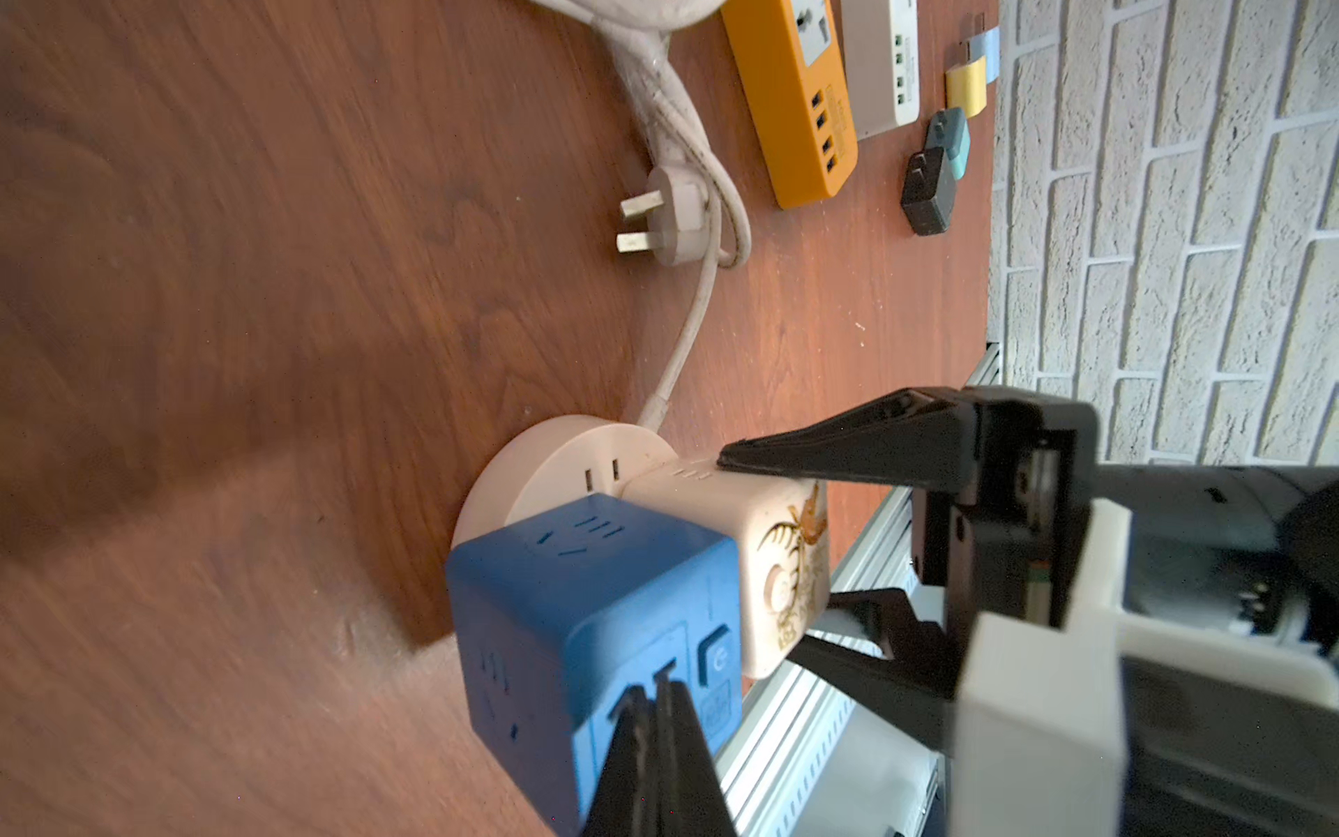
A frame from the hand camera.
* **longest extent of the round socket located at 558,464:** 7.1 cm.
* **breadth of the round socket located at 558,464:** 3.0 cm.
